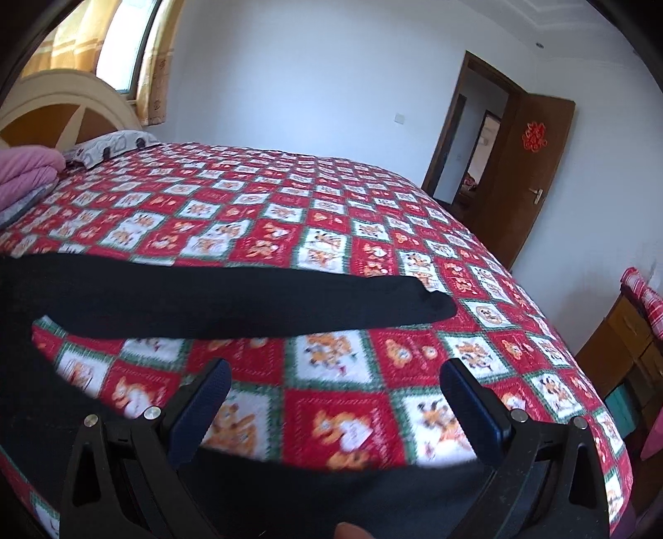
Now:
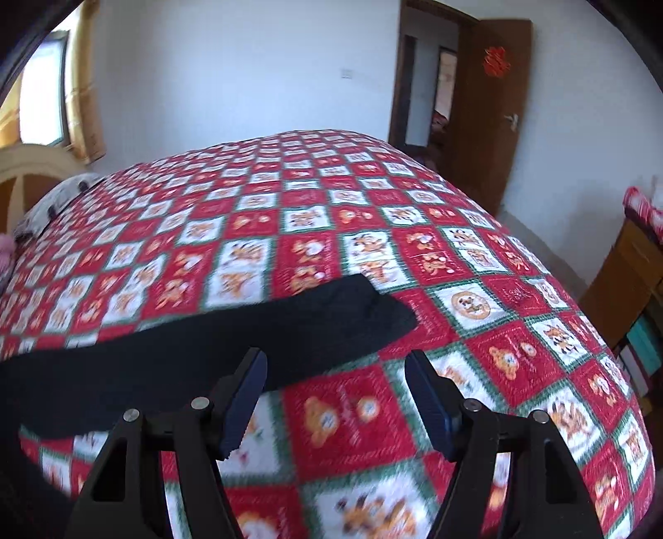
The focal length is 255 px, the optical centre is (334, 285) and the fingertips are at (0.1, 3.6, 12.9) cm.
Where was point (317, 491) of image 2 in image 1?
[403, 395]
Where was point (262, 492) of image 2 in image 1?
[359, 396]
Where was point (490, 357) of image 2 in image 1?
[502, 344]
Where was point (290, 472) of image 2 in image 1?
[380, 383]
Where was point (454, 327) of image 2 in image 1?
[478, 323]
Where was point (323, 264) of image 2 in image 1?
[386, 264]
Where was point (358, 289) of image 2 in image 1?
[416, 284]
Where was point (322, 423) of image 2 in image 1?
[400, 355]
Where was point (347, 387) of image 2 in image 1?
[414, 338]
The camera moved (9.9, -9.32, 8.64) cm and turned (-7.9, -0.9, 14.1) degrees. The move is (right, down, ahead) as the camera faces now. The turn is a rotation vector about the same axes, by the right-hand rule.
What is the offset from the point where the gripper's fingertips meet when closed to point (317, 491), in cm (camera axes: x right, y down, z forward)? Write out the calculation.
Match in image 1: (403, 395)
Lens distortion: too large to triangulate
Depth ≈ 13.9 cm
Right of the camera ≈ -1.2 cm
Down from the camera ≈ 14.9 cm
Offset = (right, down, depth) - fingertips = (-1.2, 14.9, 13.9) - (0.1, 3.6, 12.9) = (-1.3, 11.3, 1.0) cm
Between the fingers? no
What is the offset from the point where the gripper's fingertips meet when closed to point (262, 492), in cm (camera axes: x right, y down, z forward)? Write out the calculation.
Match in image 1: (359, 396)
Lens distortion: too large to triangulate
Depth ≈ 13.8 cm
Right of the camera ≈ -5.3 cm
Down from the camera ≈ 15.5 cm
Offset = (right, down, depth) - fingertips = (-5.3, 15.5, 13.8) - (0.1, 3.6, 12.9) = (-5.4, 11.9, 0.9) cm
Between the fingers? no
